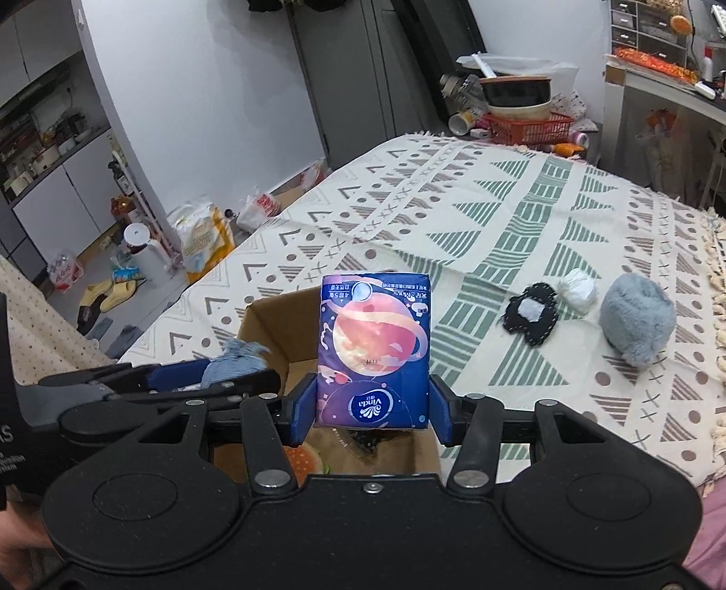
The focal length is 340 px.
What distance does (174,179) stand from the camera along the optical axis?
1151 millimetres

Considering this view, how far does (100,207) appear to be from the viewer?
68.72 inches

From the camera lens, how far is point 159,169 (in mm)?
1084

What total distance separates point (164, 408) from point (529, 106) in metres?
0.754

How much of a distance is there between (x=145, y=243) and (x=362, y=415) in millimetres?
1464

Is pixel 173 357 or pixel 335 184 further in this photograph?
pixel 335 184

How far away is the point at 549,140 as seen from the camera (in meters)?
0.619

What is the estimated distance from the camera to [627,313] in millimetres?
243

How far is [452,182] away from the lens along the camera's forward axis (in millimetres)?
560

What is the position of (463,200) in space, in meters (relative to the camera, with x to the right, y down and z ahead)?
(0.146, -0.161, 0.521)

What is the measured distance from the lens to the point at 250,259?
53.0 cm

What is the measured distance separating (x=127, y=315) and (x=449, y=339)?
4.825 feet

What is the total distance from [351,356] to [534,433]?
76 millimetres

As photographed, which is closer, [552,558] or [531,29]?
[552,558]

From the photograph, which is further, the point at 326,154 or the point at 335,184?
the point at 326,154

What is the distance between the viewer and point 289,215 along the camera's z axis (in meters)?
0.596

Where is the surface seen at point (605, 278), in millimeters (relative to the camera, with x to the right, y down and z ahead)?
(284, -26, 344)

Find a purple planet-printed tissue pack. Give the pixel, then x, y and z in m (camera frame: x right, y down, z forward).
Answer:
[374,349], at (0.001, 0.020, 0.133)
